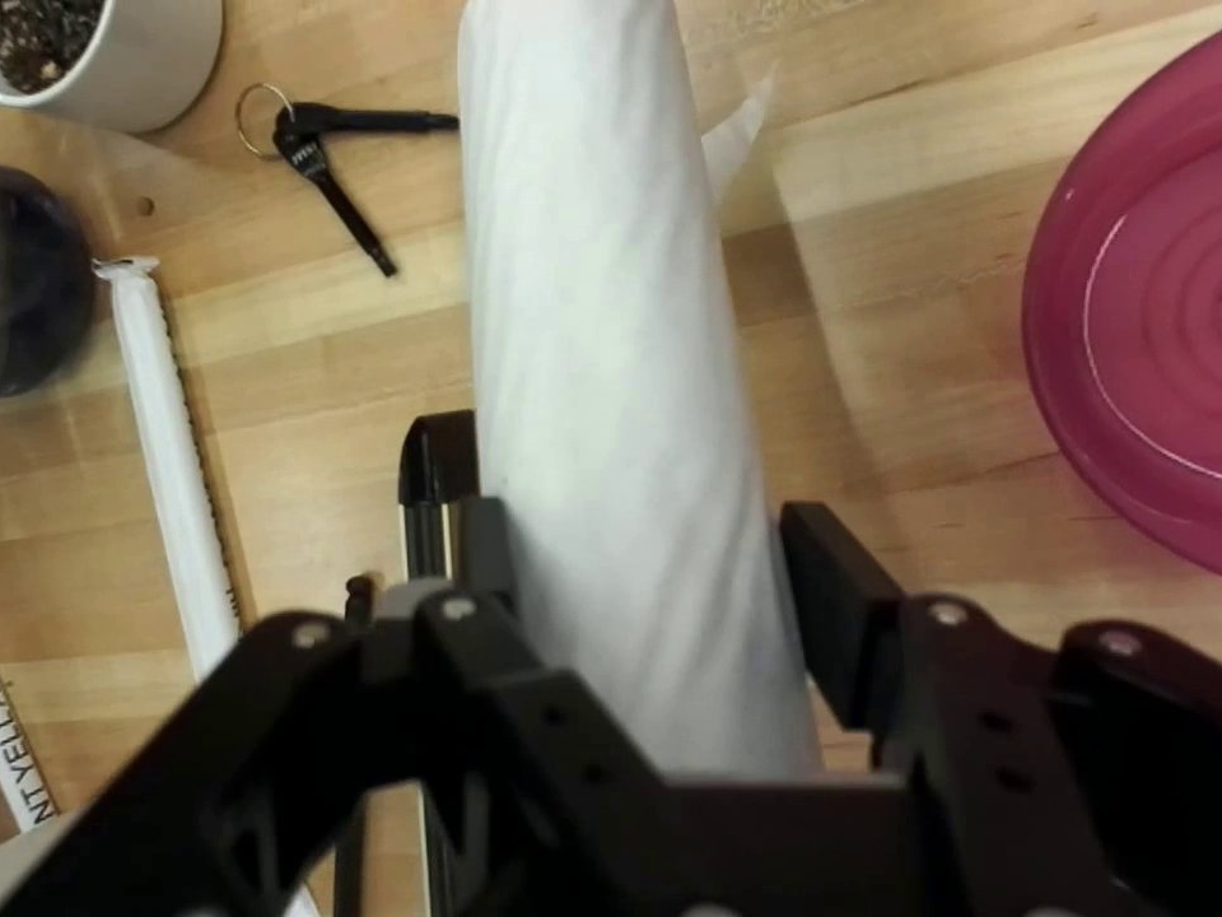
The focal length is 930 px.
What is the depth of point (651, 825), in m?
0.08
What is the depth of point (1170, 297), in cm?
22.6
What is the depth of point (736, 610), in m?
0.14
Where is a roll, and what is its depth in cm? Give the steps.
Pixel: (611, 344)
Edges: (475, 402), (744, 381)
Apparent span = sqrt((744 - 475)^2 + (402 - 381)^2) = 270 px
Physical span ≈ 4.6 cm
Distance = focal length * physical span / apparent span = 930 * 4.6 / 270 = 15.8 cm
